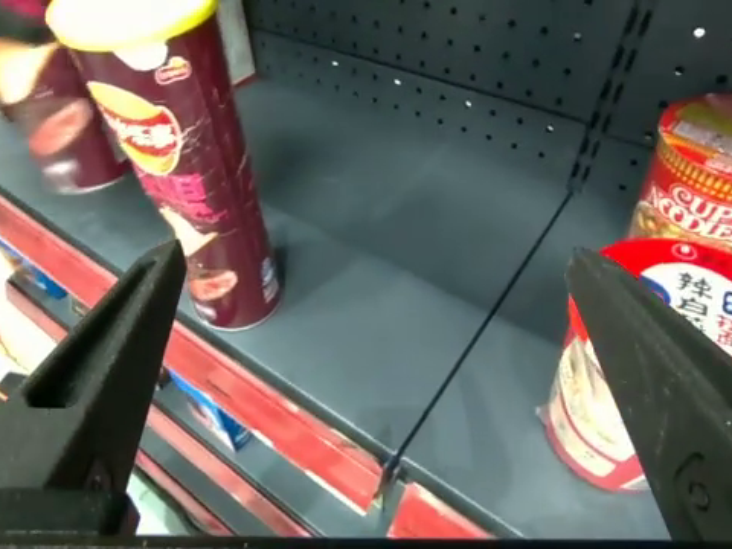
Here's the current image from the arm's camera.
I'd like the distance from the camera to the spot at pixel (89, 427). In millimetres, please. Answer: Maybe 74 mm.
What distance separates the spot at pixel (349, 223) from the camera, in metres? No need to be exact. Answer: Its depth is about 0.40 m.
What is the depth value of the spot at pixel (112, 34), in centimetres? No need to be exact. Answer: The depth is 19 cm.
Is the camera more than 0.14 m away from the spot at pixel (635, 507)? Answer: Yes
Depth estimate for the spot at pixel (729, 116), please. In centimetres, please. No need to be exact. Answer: It's roughly 32 cm from the lens.
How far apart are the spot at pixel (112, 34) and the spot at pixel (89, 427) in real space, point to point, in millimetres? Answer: I'd say 169 mm.
